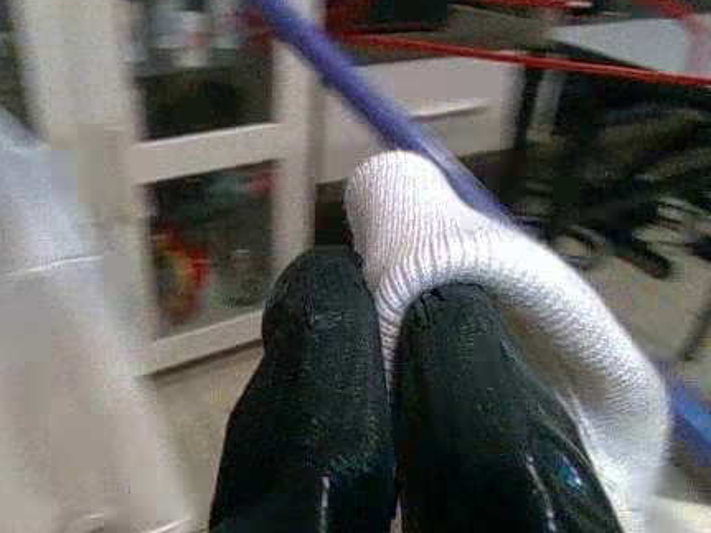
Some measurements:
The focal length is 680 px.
[request] How far away from the viewer does pixel 578,287 sit?
a) 8.5 cm b) 13.2 cm
[reply] a
[request] How far away from the viewer does pixel 314,274 sit?
a) 7.9 cm b) 30.9 cm c) 15.6 cm
[reply] a
[request] How far away from the viewer does pixel 10,14 sit?
a) 36.9 cm b) 17.4 cm c) 78.4 cm d) 166.3 cm
[reply] c
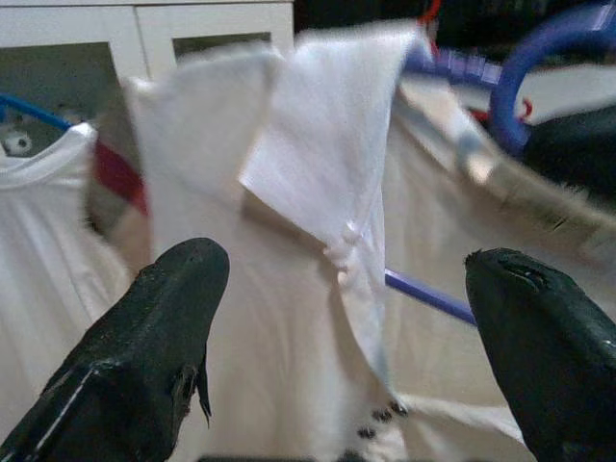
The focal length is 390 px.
[request] How far away from the viewer does the collar at 318,144 sit?
a) 15.3 cm b) 7.2 cm c) 3.4 cm
[reply] a
[request] How far away from the viewer does pixel 575,298 sit?
a) 3.1 cm b) 10.6 cm c) 7.0 cm d) 4.6 cm
[reply] c
[request] How far away from the viewer does pixel 431,196 sit?
a) 16.9 cm b) 30.2 cm c) 53.8 cm d) 9.5 cm
[reply] a
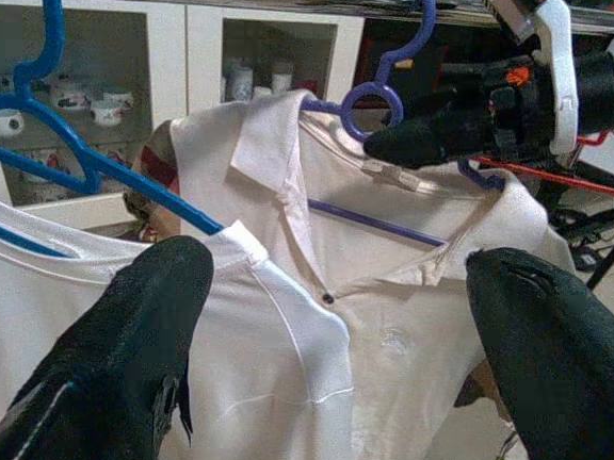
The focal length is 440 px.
[request] How far away from the viewer does the soft white polo shirt at 402,281 sit?
a) 68.0 cm b) 132.4 cm c) 34.9 cm d) 257.9 cm
[reply] c
[request] How far away from the viewer does pixel 316,50 sit?
a) 88.2 cm b) 184.7 cm
[reply] a
[request] How far away from the viewer does pixel 297,436 sit?
a) 60.1 cm b) 12.4 cm c) 132.2 cm d) 27.3 cm
[reply] d
